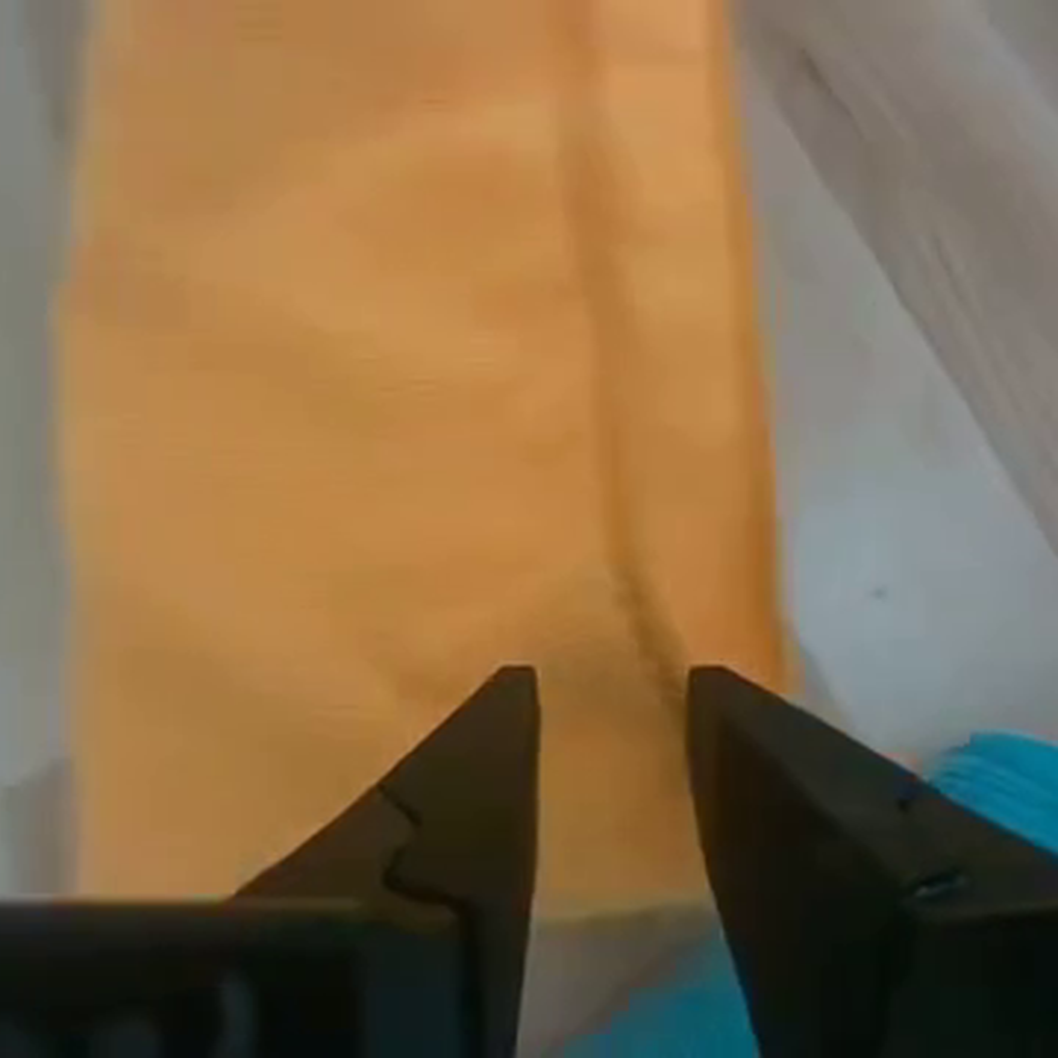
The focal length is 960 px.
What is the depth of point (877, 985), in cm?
6.2
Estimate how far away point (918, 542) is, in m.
0.157
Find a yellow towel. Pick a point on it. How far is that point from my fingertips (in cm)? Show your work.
Where the fingertips would meet: at (611, 695), depth: about 10.9 cm
Yellow towel: at (409, 383), depth: about 16.8 cm
Ahead = object depth - fingertip depth = 16.8 - 10.9 = 5.9 cm
Right of the fingertips: about -3.0 cm
Down from the fingertips: about -4.5 cm
Total distance = sqrt(ahead^2 + right^2 + down^2) = sqrt(5.9^2 + (-3.0)^2 + (-4.5)^2) = 8.0 cm
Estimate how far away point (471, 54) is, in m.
0.183
